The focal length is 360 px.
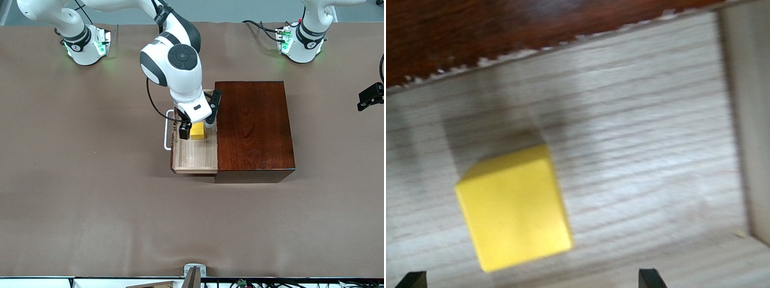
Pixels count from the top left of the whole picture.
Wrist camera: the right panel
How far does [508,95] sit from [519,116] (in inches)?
0.55

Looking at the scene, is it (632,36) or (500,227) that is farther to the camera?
(632,36)

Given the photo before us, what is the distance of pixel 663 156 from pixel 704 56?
0.065 m

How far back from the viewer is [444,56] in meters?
0.124

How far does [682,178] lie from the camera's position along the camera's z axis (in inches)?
9.07

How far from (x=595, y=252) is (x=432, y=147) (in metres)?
0.122

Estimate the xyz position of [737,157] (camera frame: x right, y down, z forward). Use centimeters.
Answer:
(10.1, 0.8, 23.2)

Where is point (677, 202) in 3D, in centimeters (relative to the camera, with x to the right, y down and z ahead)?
(6.3, 3.7, 23.3)

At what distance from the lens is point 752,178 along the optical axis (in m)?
0.227

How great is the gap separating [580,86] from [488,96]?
5.6 centimetres

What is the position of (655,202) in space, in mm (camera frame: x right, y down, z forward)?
(49, 37, 231)

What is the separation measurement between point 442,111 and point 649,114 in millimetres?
125

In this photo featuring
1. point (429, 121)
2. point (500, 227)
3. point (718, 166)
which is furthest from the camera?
point (718, 166)

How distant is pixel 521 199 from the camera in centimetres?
17.2

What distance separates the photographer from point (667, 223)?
0.769ft

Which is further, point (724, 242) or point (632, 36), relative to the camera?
point (724, 242)

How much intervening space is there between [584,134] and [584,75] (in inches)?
1.40

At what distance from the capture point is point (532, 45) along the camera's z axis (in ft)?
0.414

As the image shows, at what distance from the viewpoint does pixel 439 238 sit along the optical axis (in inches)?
8.70

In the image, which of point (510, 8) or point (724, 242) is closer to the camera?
point (510, 8)

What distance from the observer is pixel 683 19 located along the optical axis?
21.6 centimetres

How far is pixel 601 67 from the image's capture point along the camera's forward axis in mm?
216

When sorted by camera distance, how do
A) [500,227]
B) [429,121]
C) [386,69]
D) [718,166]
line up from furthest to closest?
[718,166], [429,121], [500,227], [386,69]
